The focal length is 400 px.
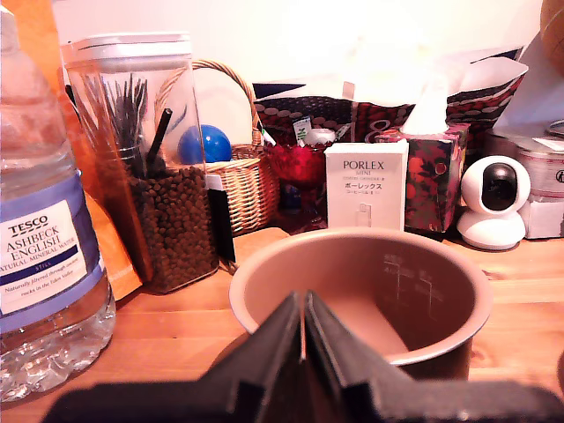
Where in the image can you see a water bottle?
(44, 248)

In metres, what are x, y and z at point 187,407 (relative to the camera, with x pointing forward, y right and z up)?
(0.053, -0.013, -0.026)

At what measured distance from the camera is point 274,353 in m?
0.09

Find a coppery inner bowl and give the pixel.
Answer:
[361,295]

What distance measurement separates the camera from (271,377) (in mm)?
80

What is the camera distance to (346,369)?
0.08 meters

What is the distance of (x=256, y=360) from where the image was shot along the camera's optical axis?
0.09m

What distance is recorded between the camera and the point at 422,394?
2.14 inches

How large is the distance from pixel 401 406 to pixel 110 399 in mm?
39

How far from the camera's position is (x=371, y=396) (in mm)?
55

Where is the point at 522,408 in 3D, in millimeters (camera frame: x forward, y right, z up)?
(51, 30, -25)

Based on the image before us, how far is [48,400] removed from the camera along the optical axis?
268mm

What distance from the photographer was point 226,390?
0.06 meters
